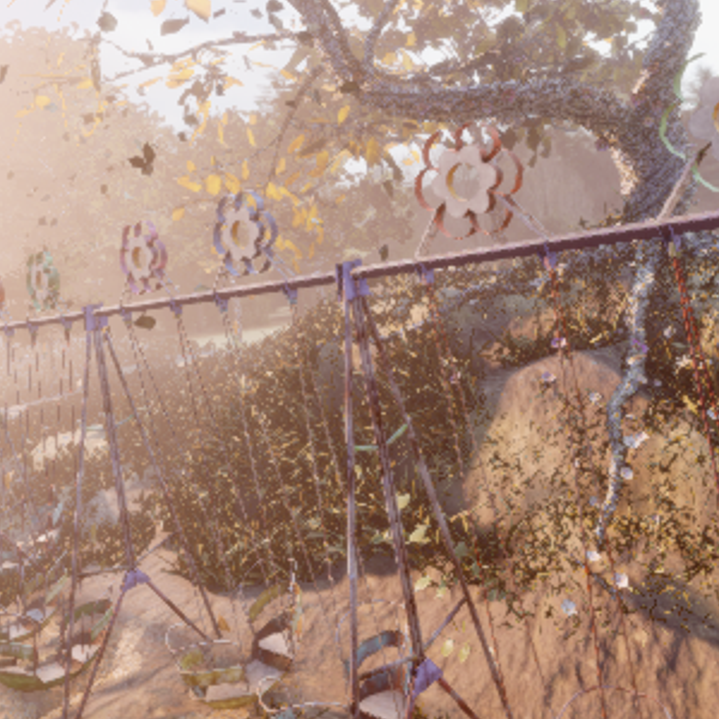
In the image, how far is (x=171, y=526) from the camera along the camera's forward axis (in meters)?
20.3

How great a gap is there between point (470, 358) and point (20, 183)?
4292 cm

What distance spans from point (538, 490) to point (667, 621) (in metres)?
3.87

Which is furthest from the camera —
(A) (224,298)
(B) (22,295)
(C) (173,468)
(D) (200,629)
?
(B) (22,295)

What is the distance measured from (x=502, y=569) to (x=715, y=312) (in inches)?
303

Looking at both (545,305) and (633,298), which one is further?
(545,305)

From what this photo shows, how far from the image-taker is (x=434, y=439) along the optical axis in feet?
56.2

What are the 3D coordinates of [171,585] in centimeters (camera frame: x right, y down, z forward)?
(-416, 466, 1756)

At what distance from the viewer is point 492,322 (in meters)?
20.2

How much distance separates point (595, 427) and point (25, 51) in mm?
54405

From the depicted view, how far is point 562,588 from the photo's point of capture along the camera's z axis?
13239mm

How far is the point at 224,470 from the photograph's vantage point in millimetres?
20257

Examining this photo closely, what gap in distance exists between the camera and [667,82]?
20.8 metres

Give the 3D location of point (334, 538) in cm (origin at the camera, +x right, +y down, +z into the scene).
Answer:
(-65, 358, 1754)

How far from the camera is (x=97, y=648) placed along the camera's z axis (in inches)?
569

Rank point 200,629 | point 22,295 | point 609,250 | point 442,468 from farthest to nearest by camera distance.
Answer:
point 22,295
point 609,250
point 442,468
point 200,629

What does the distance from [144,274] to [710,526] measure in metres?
9.74

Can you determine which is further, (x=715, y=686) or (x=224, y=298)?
(x=715, y=686)

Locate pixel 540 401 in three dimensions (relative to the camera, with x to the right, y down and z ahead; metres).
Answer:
(3.61, 0.65, 16.77)

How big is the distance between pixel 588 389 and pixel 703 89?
11097mm

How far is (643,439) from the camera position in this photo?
14621mm

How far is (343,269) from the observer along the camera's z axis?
8722mm

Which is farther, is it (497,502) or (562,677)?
(497,502)
